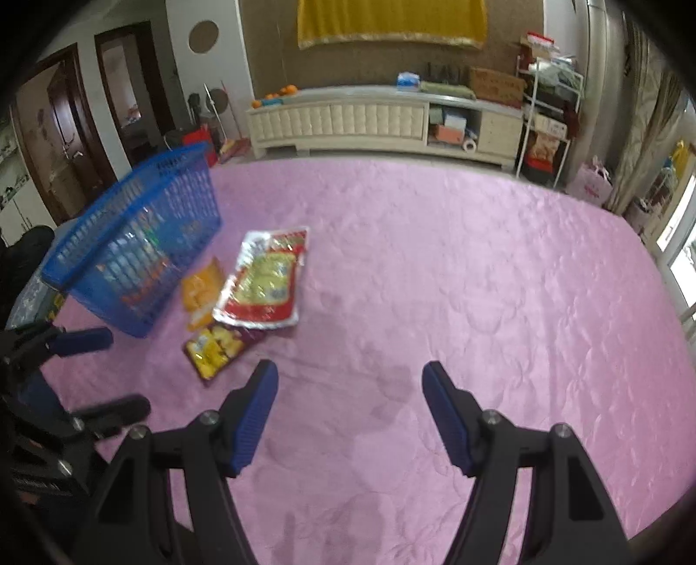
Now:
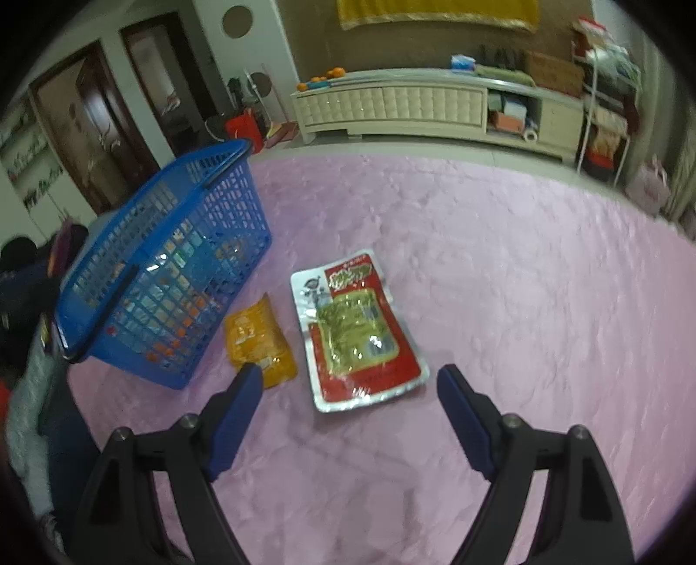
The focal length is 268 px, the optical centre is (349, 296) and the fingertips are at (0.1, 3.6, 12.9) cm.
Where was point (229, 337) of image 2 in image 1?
[184, 291]
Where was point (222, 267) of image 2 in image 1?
[182, 240]
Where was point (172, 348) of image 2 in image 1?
[139, 299]
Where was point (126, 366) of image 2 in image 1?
[101, 306]
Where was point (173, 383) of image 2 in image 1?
[138, 331]
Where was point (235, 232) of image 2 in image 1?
[191, 216]
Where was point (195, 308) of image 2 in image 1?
[158, 270]
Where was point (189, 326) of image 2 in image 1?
[153, 283]
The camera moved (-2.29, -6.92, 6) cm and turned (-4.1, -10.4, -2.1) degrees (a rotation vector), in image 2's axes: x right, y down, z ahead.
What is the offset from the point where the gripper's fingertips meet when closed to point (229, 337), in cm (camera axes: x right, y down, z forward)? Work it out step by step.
In image 1: (184, 291)
Lens distortion: noticeable, but triangulation still works here
Corrected for the turn = (184, 291) rotated by (4.1, 10.4, 2.1) degrees = (245, 268)
Disparity in y = 268 - 337 = -69 px
Pixels from centre = 268 - 296 = -28 px
Depth = (focal length * move down - pixels from centre * move ahead) / disparity = (268 * (-6.92) - (-28) * 6) / (-69) = (-1854.56 - (-168)) / (-69) = -1686.56 / (-69) = 24.4 cm
Right of the camera ≈ -11.9 cm
Down from the camera ≈ 4.0 cm
Offset = (right, down, depth) - fingertips = (-11.9, 4.0, 24.4) - (0.1, 3.6, 12.9) = (-12.0, 0.4, 11.5) cm
Would the fingertips close on that exact spot? no
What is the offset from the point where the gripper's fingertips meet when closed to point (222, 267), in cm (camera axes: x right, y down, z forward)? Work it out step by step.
In image 1: (182, 240)
Lens distortion: too large to triangulate
Depth ≈ 24.4 cm
Right of the camera ≈ -12.6 cm
Down from the camera ≈ -2.9 cm
Offset = (right, down, depth) - fingertips = (-12.6, -2.9, 24.4) - (0.1, 3.6, 12.9) = (-12.7, -6.5, 11.5) cm
Would the fingertips close on that exact spot? no
